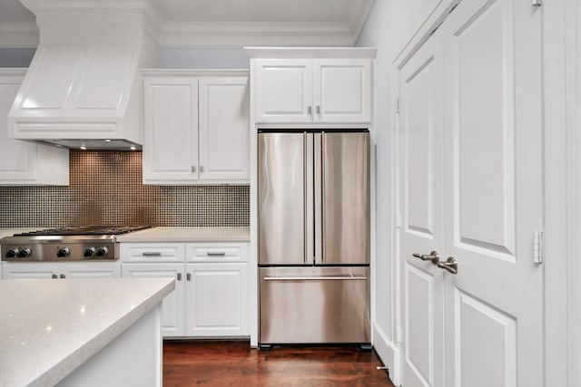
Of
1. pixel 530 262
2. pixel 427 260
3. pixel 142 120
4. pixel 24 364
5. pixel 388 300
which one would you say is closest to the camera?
pixel 24 364

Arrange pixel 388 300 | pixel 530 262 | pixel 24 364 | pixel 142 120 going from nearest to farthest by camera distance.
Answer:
pixel 24 364 → pixel 530 262 → pixel 388 300 → pixel 142 120

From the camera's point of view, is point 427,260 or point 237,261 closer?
point 427,260

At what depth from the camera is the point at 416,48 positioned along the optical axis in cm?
188

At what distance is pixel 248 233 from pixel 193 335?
0.91 m

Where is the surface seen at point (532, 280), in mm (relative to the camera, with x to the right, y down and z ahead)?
(697, 251, 1010)

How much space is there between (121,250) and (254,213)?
110 cm

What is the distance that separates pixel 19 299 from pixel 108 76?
7.97 feet

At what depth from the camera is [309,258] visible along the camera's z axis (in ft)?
8.69

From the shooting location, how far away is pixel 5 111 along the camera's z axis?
3025 mm

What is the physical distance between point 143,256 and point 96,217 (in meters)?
1.02

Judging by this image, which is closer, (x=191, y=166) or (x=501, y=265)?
(x=501, y=265)

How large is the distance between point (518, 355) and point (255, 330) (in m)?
1.97

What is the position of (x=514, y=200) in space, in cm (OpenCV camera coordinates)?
(70, 2, 110)

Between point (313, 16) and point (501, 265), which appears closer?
point (501, 265)

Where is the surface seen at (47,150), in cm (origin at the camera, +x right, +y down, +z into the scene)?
(-217, -38, 314)

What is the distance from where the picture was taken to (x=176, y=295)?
9.12 ft

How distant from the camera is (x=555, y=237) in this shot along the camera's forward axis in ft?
3.03

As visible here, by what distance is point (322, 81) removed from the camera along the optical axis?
2705 mm

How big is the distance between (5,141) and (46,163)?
1.15 ft

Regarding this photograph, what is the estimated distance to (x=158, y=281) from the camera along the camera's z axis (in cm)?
117

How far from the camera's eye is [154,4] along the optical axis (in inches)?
119

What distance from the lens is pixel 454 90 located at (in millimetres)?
1453
